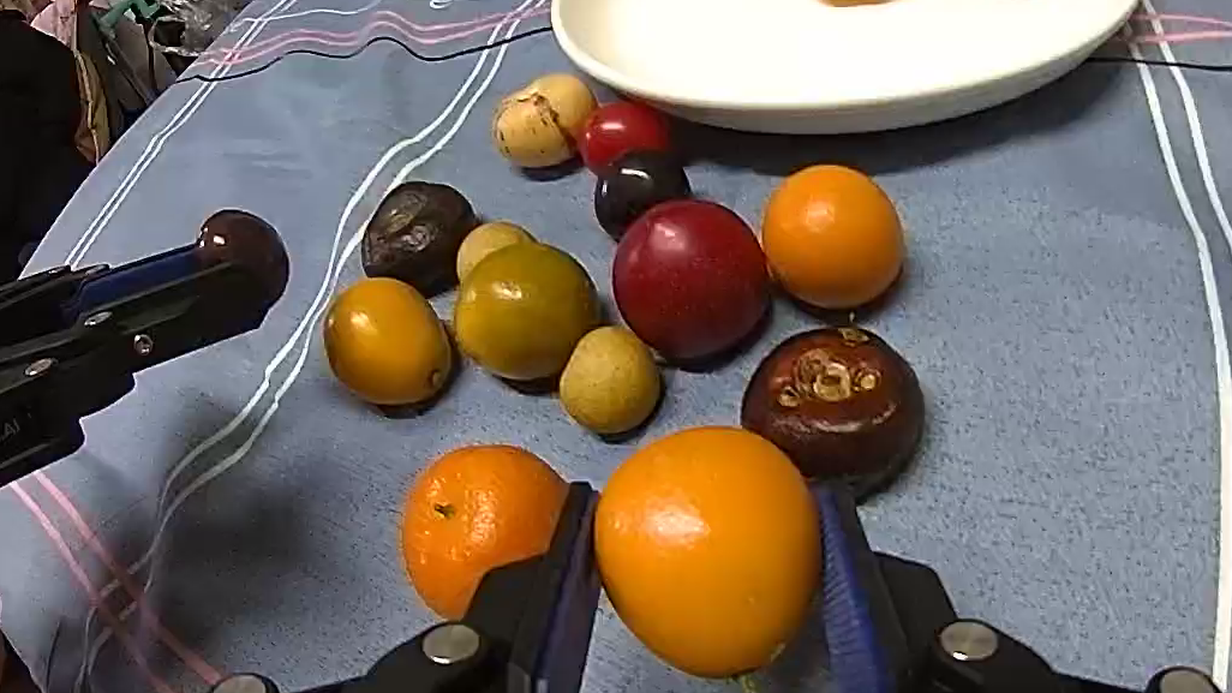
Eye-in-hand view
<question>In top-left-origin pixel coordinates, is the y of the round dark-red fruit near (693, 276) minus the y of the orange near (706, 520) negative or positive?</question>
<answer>negative</answer>
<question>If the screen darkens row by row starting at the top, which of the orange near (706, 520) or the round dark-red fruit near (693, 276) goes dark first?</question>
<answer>the round dark-red fruit</answer>
